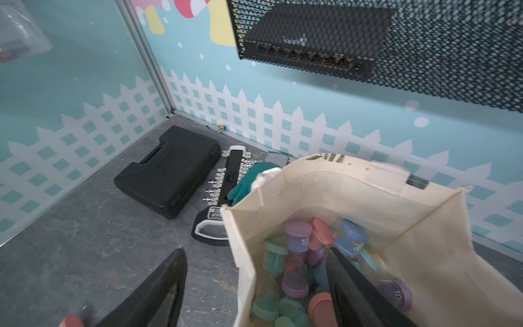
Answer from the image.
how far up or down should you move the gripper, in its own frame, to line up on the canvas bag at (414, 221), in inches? down by 3.5
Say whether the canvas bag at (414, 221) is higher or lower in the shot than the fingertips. higher
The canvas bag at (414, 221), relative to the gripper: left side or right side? right
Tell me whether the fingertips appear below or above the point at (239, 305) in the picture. above
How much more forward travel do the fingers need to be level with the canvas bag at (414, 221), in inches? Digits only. 4.8
